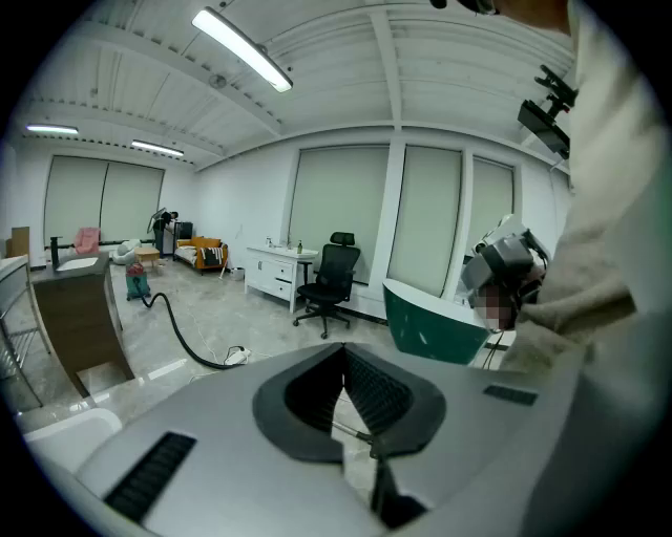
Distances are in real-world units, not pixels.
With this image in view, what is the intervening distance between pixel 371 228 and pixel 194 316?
249.2 cm

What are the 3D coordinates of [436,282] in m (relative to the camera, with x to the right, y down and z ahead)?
(1.275, 0.191, 1.895)

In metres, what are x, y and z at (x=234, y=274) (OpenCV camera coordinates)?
(-2.030, 0.120, 2.769)

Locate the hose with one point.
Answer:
(182, 340)

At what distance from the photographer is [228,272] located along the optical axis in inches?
125.82

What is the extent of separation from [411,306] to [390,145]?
2216 millimetres

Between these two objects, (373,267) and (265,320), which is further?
(373,267)

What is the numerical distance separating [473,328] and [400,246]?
1286 millimetres

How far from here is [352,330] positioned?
71.32 inches

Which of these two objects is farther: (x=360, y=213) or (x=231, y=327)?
(x=360, y=213)

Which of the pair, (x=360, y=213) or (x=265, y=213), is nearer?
(x=360, y=213)

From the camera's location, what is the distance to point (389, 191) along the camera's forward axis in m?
1.895

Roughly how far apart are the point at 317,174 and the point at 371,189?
0.943 metres

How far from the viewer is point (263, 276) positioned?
2142 mm

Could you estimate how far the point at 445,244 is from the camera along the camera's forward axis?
1.805 meters

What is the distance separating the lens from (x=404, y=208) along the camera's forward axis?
6.345 feet

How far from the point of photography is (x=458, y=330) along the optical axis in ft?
3.686

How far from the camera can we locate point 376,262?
2045 millimetres
